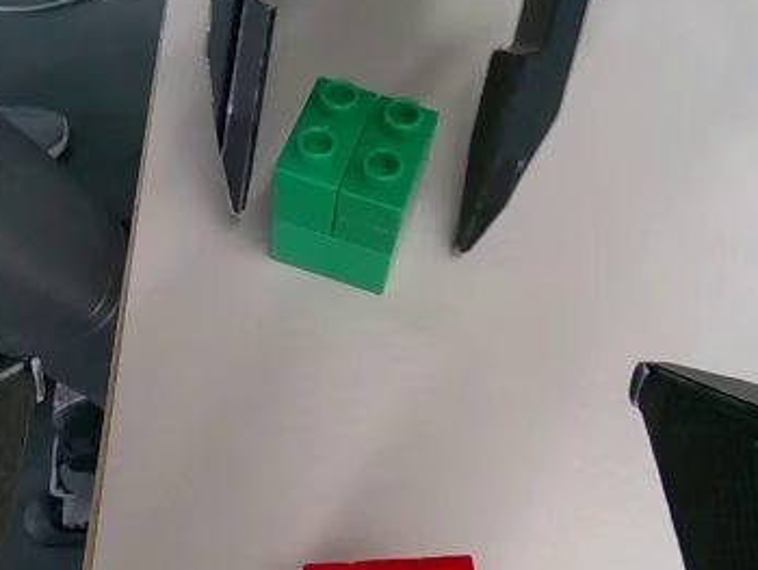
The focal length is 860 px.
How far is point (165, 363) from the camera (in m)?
0.23
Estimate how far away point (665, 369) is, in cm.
10.0
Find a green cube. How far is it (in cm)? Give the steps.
Position in the image: (319, 150)
Edge pixels: (295, 224), (344, 80)
Apparent span = sqrt((344 - 295)^2 + (224 - 80)^2) = 152 px
Physical span ≈ 3.9 cm
Depth = focal length * physical span / apparent span = 860 * 3.9 / 152 = 22.1 cm
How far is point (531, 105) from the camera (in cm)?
22.1
